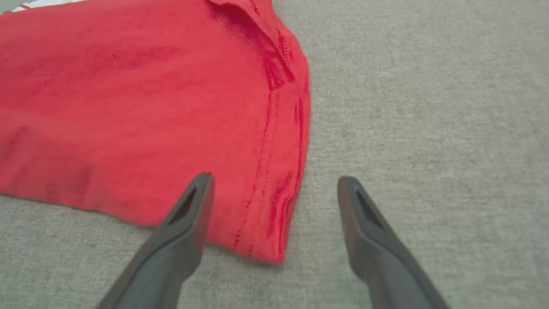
What's the distance from my viewpoint to the spot at 375,150, in cm?

13.5

What's the distance from my viewpoint to the spot at 482,19, in cm?

19.5

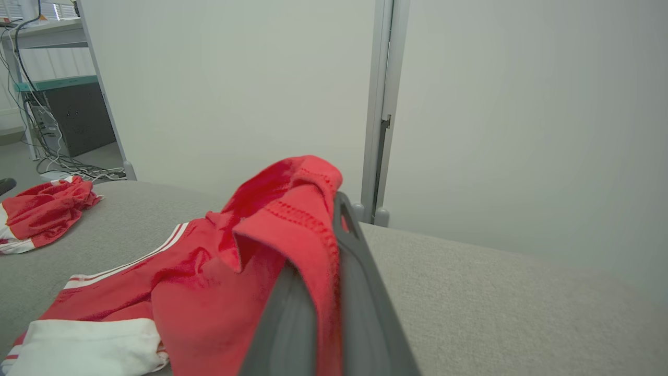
What's the distance from my viewpoint to the spot at 460,214, in cm?

64.2

What's the distance from my viewpoint to the spot at 529,226, in cm?

59.5

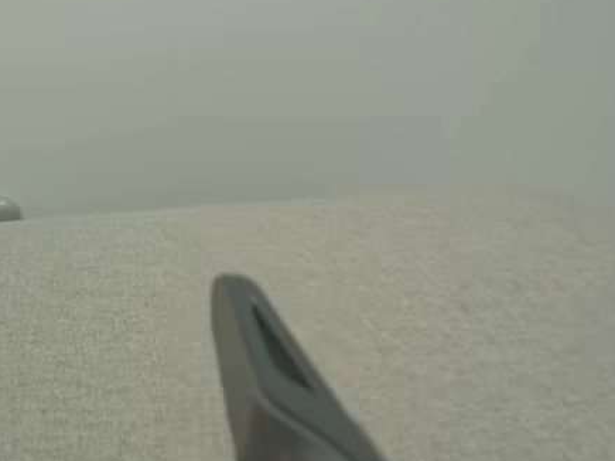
What's the distance from my viewpoint to the spot at 236,27, in cm?

61.7

What's the distance from my viewpoint to the spot at 390,96, in cm?

68.8

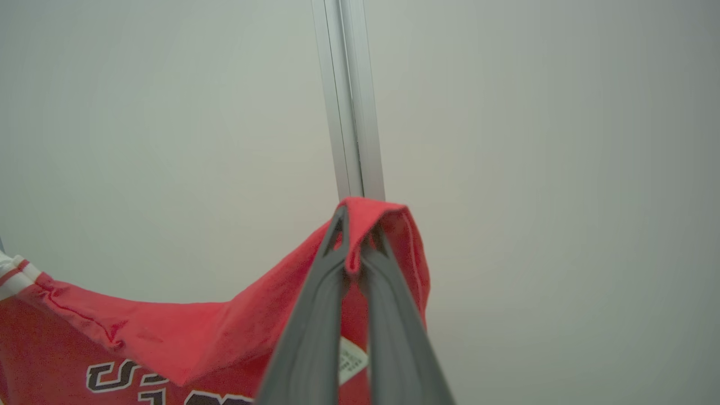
What's the distance from my viewpoint to the spot at 553,387, in cm?

37.5

What's the distance from my viewpoint to the spot at 145,127, in cm?

45.9

